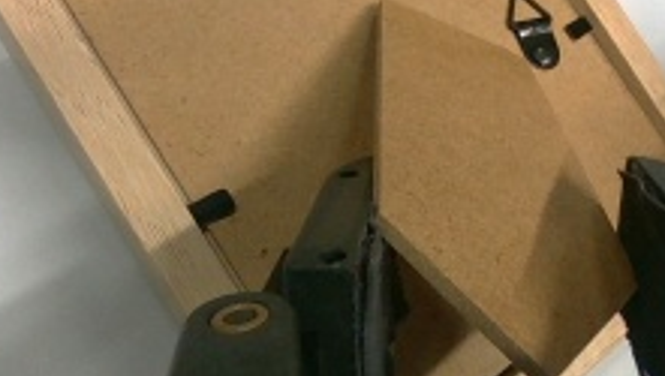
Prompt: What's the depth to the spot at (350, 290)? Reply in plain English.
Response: It's about 72 millimeters away.

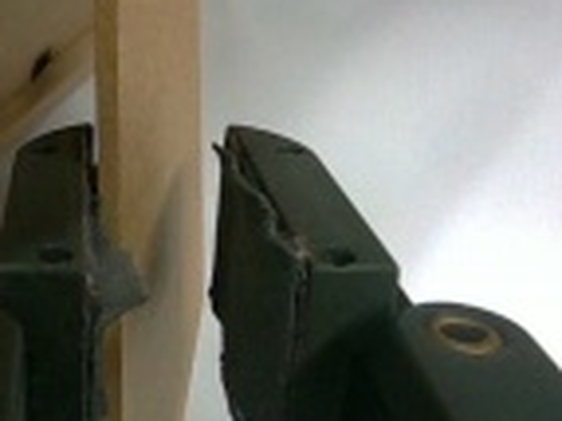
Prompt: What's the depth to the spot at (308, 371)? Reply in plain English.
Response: It's about 75 millimeters away.

